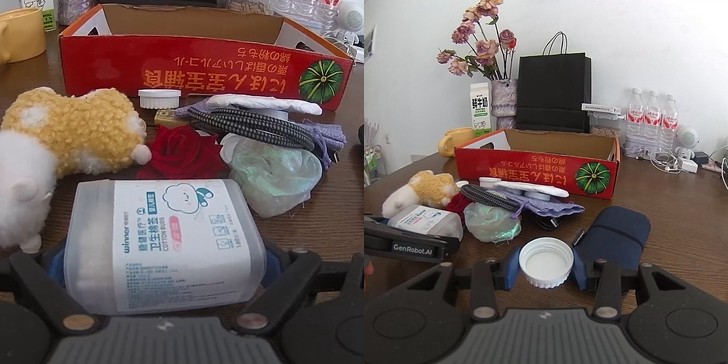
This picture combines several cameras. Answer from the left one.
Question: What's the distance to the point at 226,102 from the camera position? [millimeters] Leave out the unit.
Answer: 223

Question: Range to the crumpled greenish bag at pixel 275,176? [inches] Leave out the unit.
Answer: 6.5

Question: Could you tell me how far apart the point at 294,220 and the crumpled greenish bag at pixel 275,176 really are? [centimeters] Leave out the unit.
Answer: 4.8

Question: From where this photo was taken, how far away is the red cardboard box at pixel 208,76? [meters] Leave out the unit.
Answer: 0.292

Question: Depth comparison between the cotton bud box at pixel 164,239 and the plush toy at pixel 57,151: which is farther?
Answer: plush toy

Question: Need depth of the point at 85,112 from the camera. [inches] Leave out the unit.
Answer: 6.8

